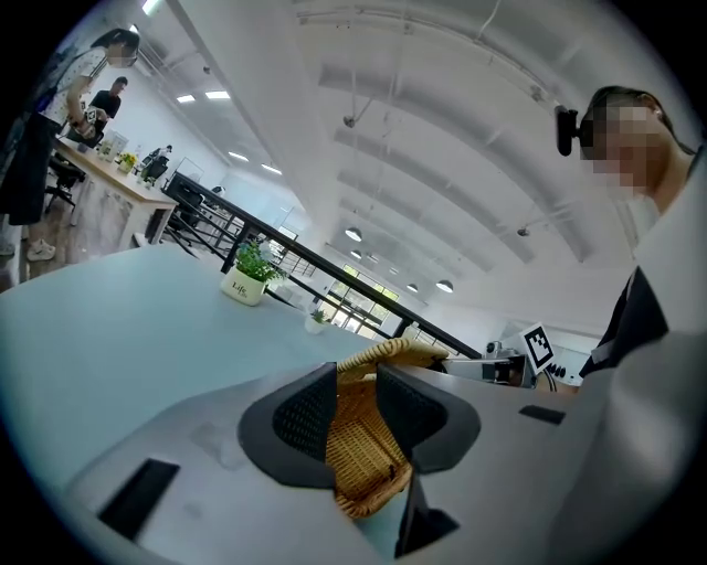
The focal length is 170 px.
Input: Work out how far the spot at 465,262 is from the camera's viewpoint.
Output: around 4.64m
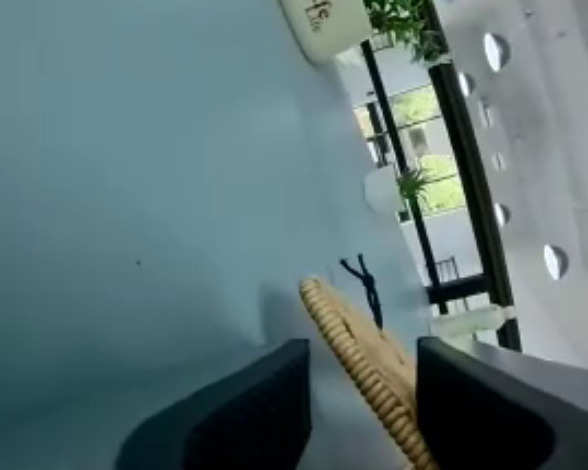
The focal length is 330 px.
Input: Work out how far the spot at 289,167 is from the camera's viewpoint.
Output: around 0.23m
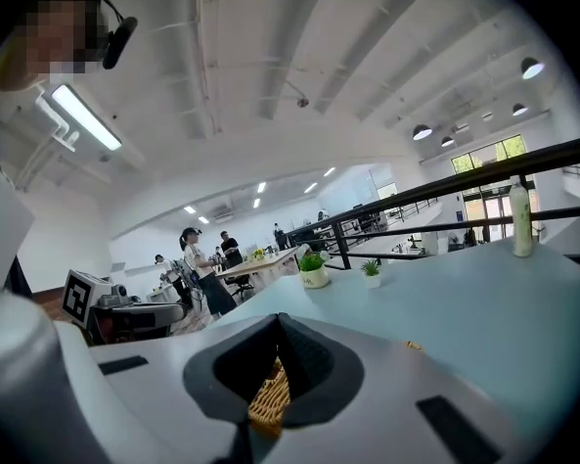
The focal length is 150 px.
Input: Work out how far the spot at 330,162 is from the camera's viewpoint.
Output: around 3.30m
